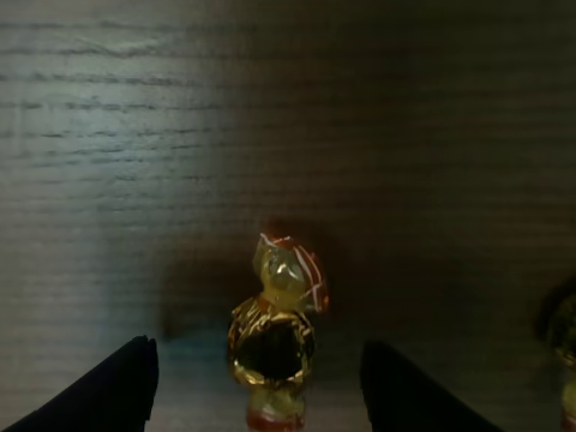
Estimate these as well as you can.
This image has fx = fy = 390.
<question>depth from camera for the gold candy at (273, 342)
Say it as you would aloud.</question>
<answer>nine centimetres</answer>
<question>Camera-to-point at (280, 83) range? Say it as you would aloud.</question>
<answer>nine centimetres</answer>
<question>How far is the gold candy at (273, 342) away from the point at (24, 43)? Say it as you would aloud.</question>
<answer>eight centimetres</answer>
<question>What's the depth of the point at (47, 96) in this frame? Say it as you would aloud.</question>
<answer>eight centimetres</answer>
<question>Has the point at (213, 37) got more than 3.7 centimetres of space between it and the camera?</question>
<answer>yes</answer>
